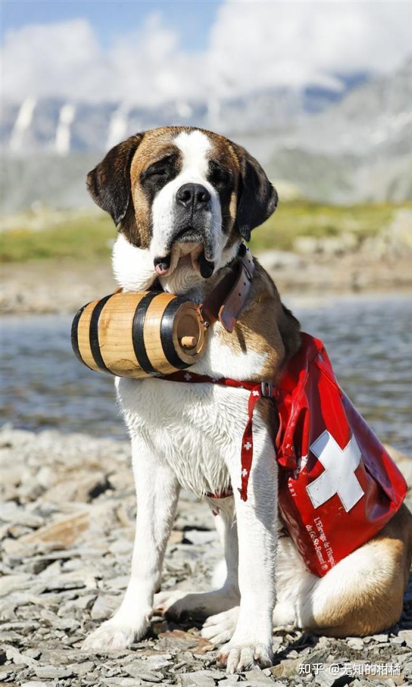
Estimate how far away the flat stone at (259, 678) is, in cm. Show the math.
Opposite edges: (246, 682), (274, 682)
Physical span: about 11.8 cm
Span in the image = 274 - 246 = 28 px
Focal length: about 820 px
Distance from the camera = focal length * physical span / span in the image = 820 * 11.8 / 28 = 345.6 cm
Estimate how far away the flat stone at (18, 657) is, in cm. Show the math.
Opposite edges: (4, 645), (37, 664)
Physical span: about 17.7 cm
Span in the image = sqrt((37 - 4)^2 + (664 - 645)^2) = 38 px
Distance from the camera = focal length * physical span / span in the image = 820 * 17.7 / 38 = 381.9 cm
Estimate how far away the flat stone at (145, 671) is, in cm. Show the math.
Opposite edges: (123, 666), (163, 677)
Physical span: about 18.1 cm
Span in the image = sqrt((163 - 123)^2 + (677 - 666)^2) = 41 px
Distance from the camera = focal length * physical span / span in the image = 820 * 18.1 / 41 = 362.0 cm
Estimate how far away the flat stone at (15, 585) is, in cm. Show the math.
Opposite edges: (0, 586), (32, 581)
Physical span: about 19.2 cm
Span in the image = sqrt((32 - 0)^2 + (586 - 581)^2) = 32 px
Distance from the camera = focal length * physical span / span in the image = 820 * 19.2 / 32 = 492.0 cm
